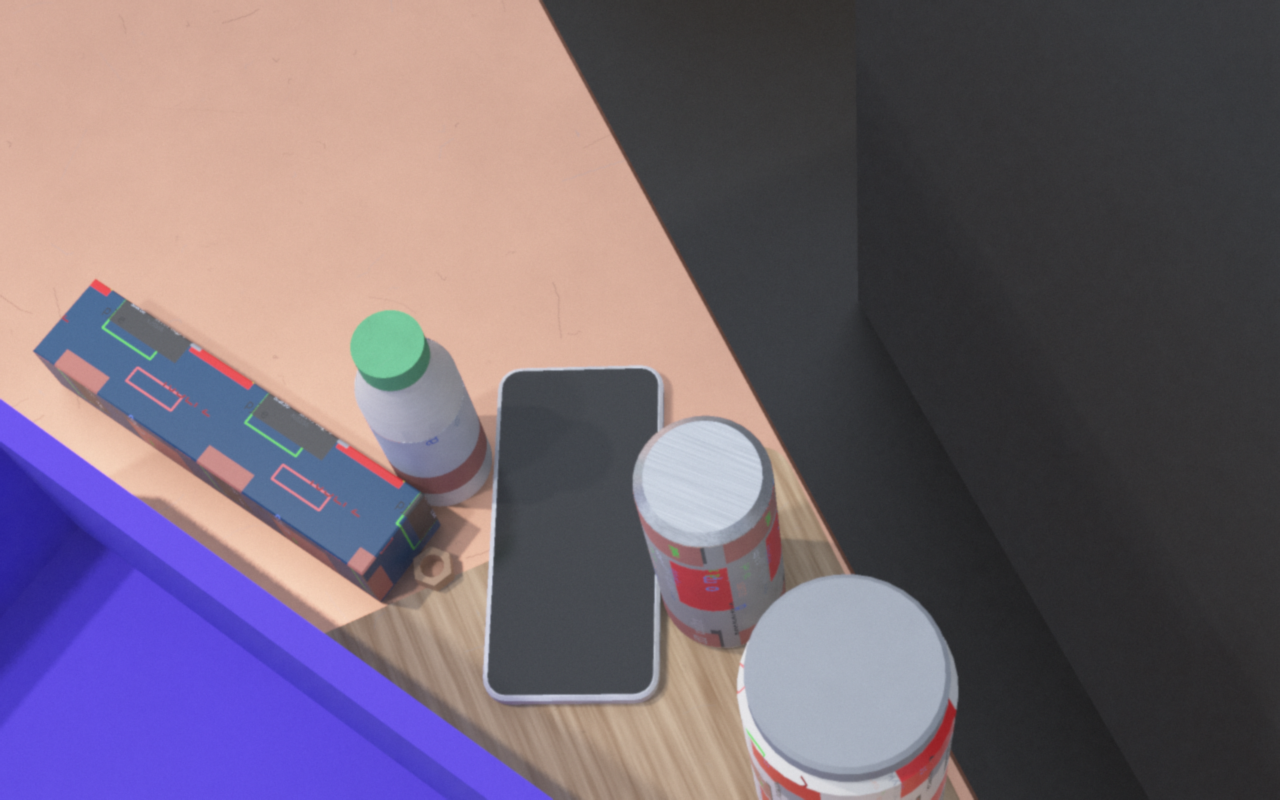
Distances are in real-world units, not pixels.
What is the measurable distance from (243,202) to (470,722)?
287 mm

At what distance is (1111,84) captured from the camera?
43.51 inches

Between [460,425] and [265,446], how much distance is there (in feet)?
0.309

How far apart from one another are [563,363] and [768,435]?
0.101m

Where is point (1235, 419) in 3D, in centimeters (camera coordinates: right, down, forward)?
(33.2, 1.1, 115.0)

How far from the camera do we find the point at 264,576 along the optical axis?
91.6cm

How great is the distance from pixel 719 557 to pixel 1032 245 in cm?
64.9

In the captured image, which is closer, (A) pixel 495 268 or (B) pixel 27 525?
(B) pixel 27 525

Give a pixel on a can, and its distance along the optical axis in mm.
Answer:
(711,527), 761 mm

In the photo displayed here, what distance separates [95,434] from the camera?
0.954 metres

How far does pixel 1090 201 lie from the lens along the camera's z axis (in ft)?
3.992

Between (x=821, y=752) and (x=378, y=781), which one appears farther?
(x=378, y=781)

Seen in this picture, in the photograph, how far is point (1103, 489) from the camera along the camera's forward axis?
4.767 ft

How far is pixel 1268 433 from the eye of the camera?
1.113 metres

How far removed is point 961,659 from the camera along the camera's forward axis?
5.872 ft

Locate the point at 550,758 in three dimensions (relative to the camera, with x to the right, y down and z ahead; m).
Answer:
(-0.038, 0.151, 0.869)

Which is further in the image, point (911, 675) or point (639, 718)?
point (639, 718)

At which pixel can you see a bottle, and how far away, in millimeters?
(419, 408), 837 millimeters

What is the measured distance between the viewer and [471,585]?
904 millimetres
